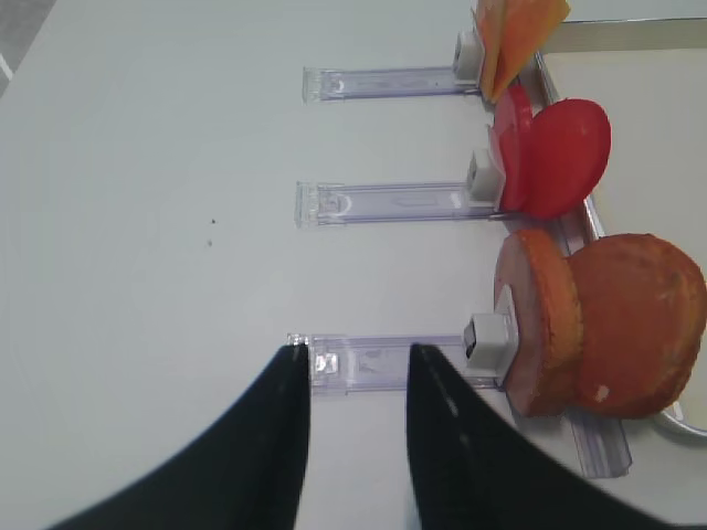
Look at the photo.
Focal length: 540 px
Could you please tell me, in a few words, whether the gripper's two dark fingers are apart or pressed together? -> Apart, with a gap between
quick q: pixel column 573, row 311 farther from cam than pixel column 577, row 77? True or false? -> false
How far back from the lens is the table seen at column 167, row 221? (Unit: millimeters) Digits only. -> 405
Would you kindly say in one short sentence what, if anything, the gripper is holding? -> The gripper does not appear to be holding anything.
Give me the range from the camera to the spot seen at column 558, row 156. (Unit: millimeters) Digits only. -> 352
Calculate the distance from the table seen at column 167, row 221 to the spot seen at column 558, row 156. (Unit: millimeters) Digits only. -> 279
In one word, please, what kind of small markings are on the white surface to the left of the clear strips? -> Dots
